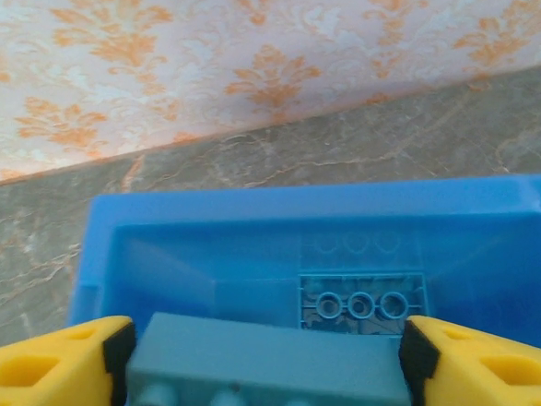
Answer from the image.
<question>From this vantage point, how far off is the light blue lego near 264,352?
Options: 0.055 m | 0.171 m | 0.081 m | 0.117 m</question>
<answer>0.081 m</answer>
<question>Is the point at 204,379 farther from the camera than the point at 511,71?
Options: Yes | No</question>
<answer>No</answer>
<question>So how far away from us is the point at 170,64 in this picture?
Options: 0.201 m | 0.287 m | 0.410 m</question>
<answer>0.201 m</answer>
